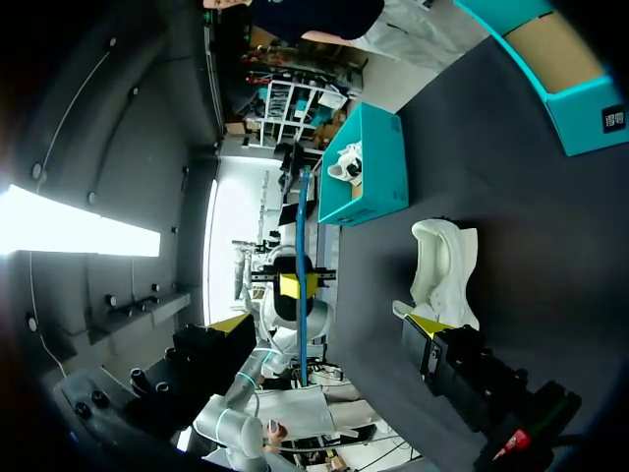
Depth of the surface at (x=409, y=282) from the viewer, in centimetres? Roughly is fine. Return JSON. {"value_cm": 48}
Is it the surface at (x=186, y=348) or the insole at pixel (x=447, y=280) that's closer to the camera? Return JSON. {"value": "surface at (x=186, y=348)"}
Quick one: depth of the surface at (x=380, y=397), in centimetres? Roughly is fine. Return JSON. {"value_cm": 51}
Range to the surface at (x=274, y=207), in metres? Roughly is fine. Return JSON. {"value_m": 4.54}
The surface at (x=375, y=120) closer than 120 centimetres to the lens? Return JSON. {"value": true}
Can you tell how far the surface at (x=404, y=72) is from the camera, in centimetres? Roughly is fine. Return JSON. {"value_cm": 156}
